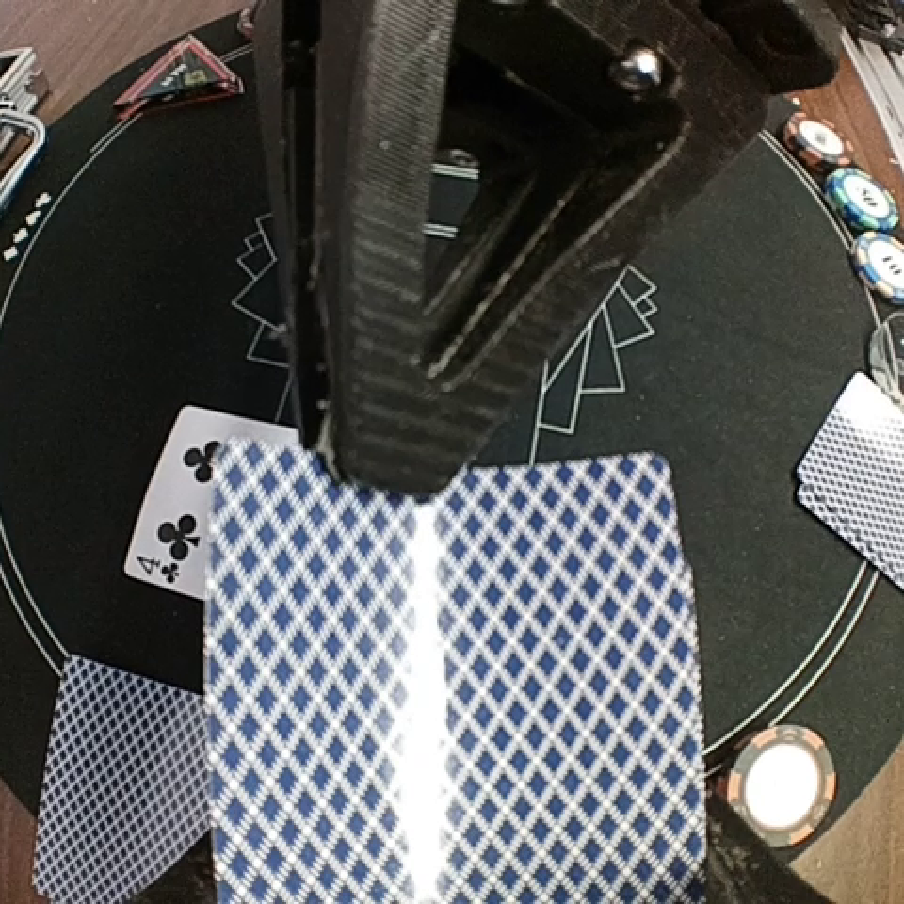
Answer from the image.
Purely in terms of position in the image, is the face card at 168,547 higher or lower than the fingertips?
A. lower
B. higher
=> B
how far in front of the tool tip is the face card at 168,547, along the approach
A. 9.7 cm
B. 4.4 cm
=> A
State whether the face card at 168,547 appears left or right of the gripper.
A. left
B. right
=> A
